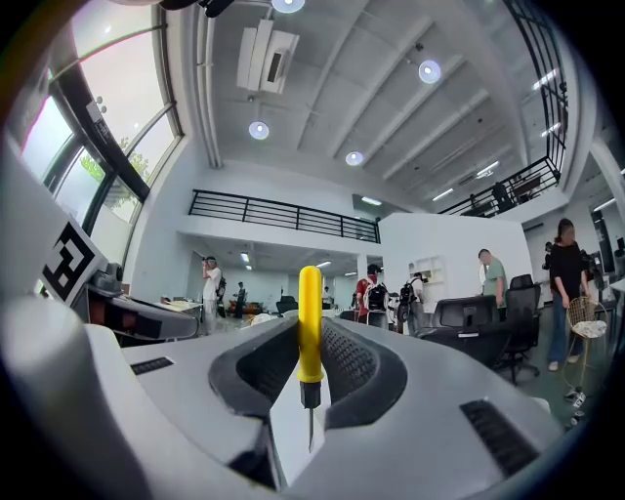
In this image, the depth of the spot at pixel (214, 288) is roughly 105.6 inches.
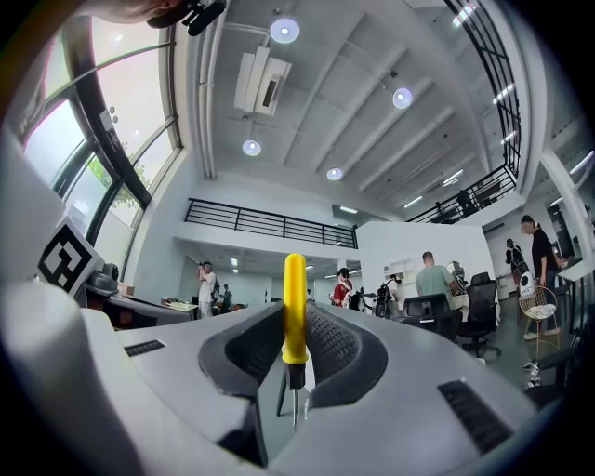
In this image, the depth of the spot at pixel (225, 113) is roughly 134.6 inches.
